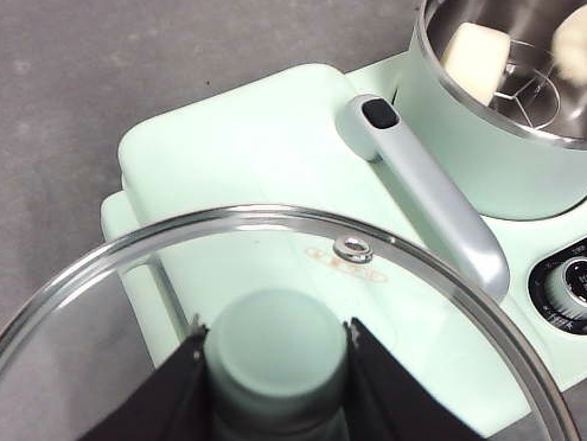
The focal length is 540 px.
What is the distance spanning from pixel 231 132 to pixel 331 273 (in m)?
0.173

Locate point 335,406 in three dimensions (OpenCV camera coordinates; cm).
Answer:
(0.8, 3.6, 10.5)

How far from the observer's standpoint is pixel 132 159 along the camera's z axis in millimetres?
331

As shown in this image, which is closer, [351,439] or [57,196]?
[351,439]

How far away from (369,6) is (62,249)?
0.367 meters

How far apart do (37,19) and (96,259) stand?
42.9 cm

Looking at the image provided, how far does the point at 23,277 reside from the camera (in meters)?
0.381

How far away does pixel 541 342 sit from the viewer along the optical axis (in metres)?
0.317

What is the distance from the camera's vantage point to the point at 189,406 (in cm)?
8.8

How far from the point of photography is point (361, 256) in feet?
0.634

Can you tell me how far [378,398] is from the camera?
0.283ft

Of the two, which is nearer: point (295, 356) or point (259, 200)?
point (295, 356)

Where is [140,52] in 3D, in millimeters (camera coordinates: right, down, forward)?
(-141, -154, 490)

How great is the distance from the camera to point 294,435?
10.5 cm

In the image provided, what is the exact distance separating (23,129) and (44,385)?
34.9 centimetres

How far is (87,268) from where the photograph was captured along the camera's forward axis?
168mm

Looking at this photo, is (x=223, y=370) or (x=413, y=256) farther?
(x=413, y=256)
